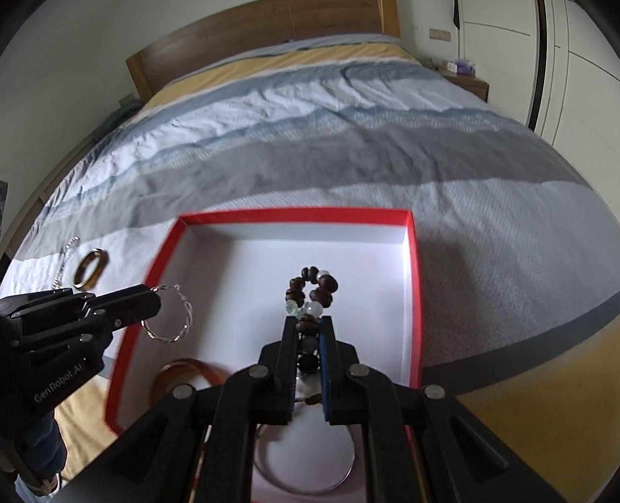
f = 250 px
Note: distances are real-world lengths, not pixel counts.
pixel (483, 321) / pixel (425, 160) distance = 0.203 m
pixel (377, 53) / pixel (180, 71) distance = 1.273 m
pixel (348, 60) / pixel (127, 388) distance = 1.220 m
more remote of pixel (377, 53) and pixel (127, 388) = pixel (377, 53)
pixel (348, 60) to pixel (483, 321) depth separation = 0.695 m
pixel (180, 71) camera distance = 1.173 m
